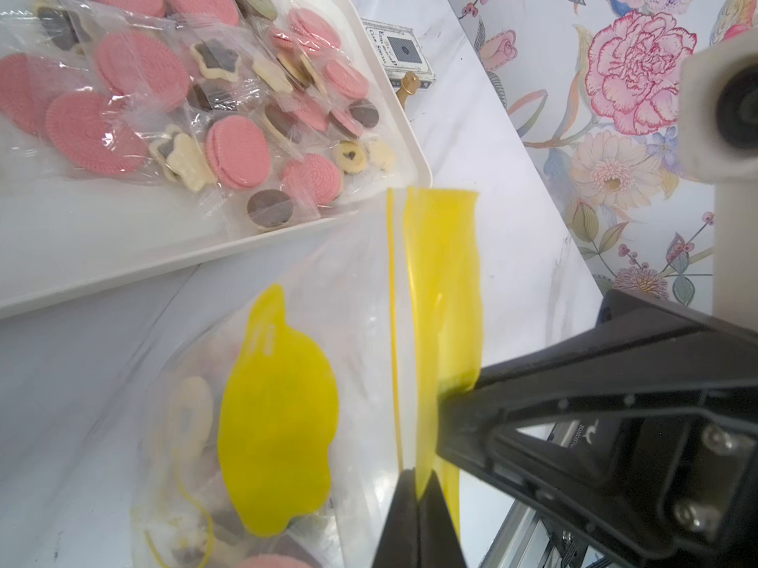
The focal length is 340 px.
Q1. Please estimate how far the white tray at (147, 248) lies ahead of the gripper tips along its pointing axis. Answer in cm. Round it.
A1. It's 13 centimetres.

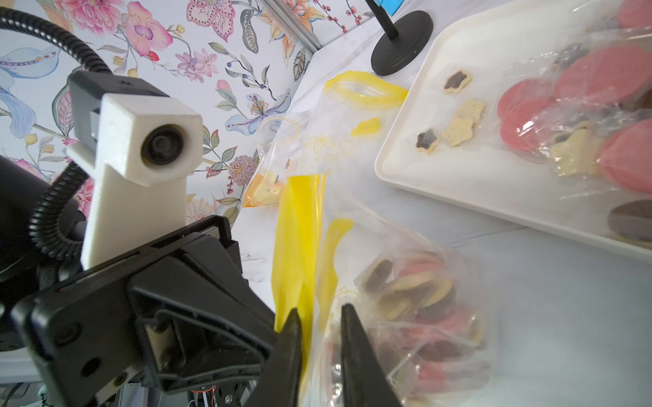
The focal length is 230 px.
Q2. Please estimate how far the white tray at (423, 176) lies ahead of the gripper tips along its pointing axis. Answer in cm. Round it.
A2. It's 19 centimetres.

